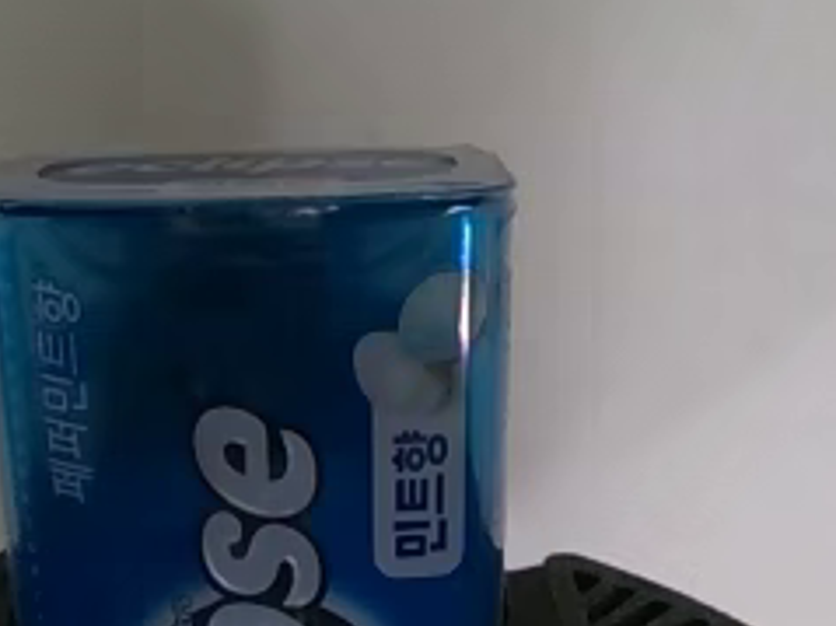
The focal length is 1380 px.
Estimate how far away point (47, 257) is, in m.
0.093
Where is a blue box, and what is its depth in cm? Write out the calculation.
Position in the image: (246, 347)
Edges: (20, 609), (499, 594)
Span in the image = √((499 − 20)² + (609 − 594)²) = 479 px
True span ≈ 3.6 cm
Distance = focal length × true span / span in the image = 1380 × 3.6 / 479 = 10.4 cm
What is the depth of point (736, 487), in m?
0.155
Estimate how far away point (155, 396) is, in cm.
9.6
